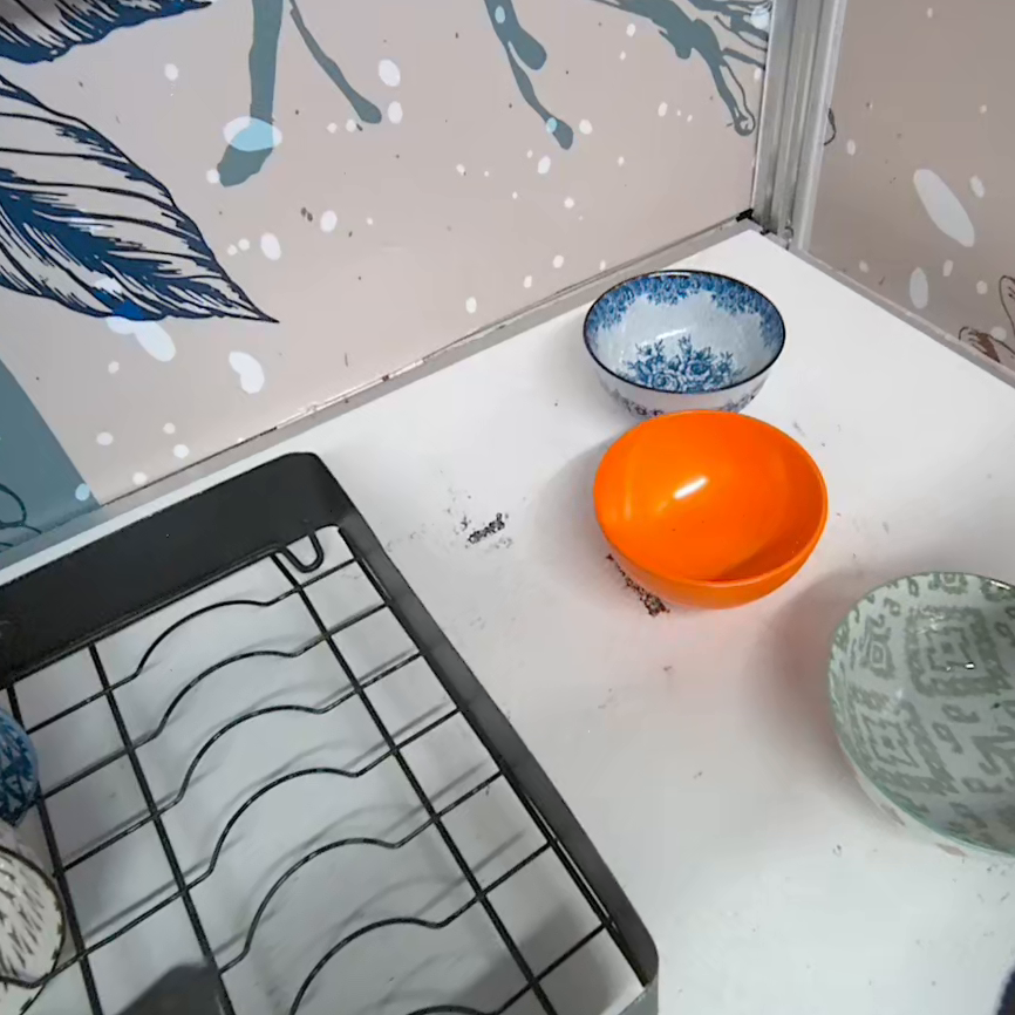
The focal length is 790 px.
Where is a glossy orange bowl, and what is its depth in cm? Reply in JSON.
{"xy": [708, 486], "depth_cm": 41.8}
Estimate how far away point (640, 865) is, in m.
0.330
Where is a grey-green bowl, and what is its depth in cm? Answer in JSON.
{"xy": [966, 667], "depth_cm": 36.0}
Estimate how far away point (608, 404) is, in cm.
51.6
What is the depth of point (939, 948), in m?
0.304
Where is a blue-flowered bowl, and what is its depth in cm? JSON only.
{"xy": [685, 335], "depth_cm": 51.8}
